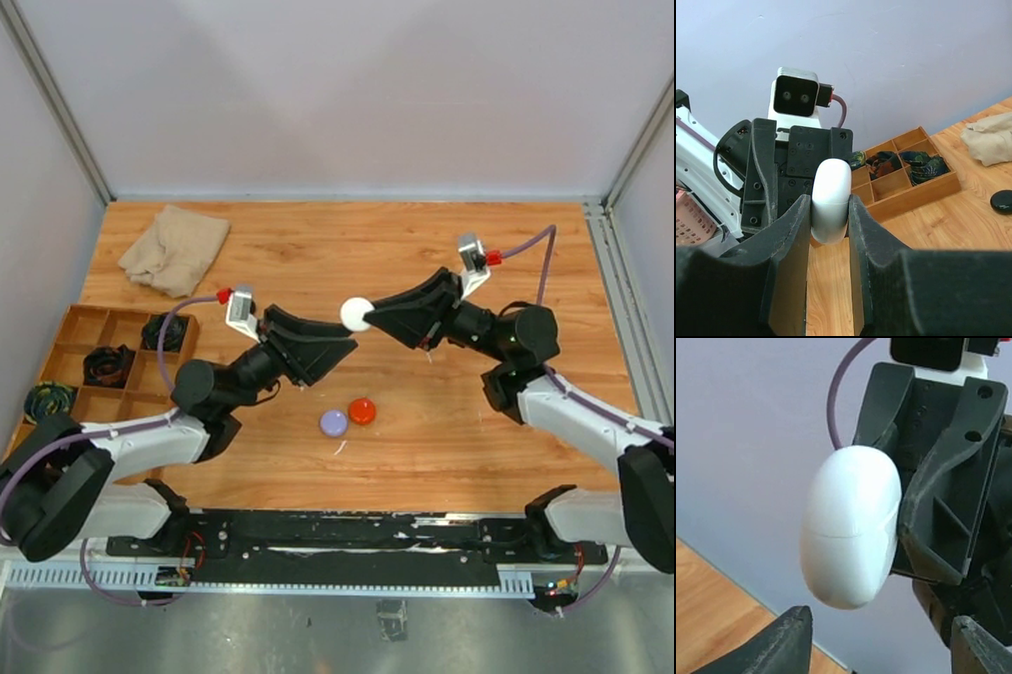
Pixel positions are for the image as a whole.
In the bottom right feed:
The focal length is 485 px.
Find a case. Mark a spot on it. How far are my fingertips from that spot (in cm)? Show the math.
Where the fingertips would meet: pixel (877, 622), depth ~ 14.9 cm
Case: pixel (850, 523), depth ~ 12.5 cm
Forward = object depth - fingertip depth = 12.5 - 14.9 = -2.4 cm
Right of the fingertips ~ -0.7 cm
Down from the fingertips ~ -2.8 cm
Straight-line distance = sqrt(forward**2 + right**2 + down**2) = sqrt((-2.4)**2 + (-0.7)**2 + (-2.8)**2) = 3.8 cm
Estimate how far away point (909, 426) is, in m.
0.245
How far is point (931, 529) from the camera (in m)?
0.188
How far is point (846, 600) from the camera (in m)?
0.136
